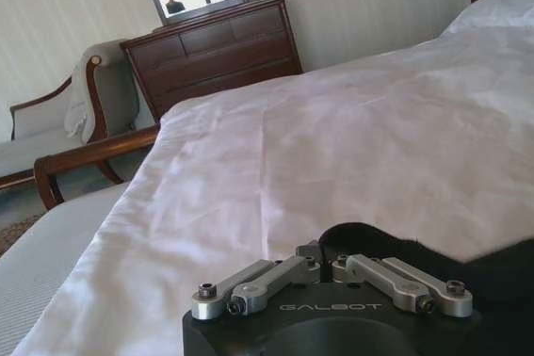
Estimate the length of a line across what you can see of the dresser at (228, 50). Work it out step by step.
Actual size ≈ 112.0 cm
Edges: (138, 81), (291, 30)
Size in pixels = √((291 - 138)² + (81 - 30)²) = 161 px
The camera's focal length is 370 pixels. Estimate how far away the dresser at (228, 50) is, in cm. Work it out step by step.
Depth = focal length × actual size / size in pixels = 370 × 112.0 / 161 = 257.4 cm
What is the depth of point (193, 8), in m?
2.84
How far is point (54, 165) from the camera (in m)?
1.25
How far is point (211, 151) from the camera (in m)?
0.74
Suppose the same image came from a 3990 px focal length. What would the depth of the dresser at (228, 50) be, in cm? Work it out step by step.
Depth = focal length × actual size / size in pixels = 3990 × 112.0 / 161 = 2775.7 cm
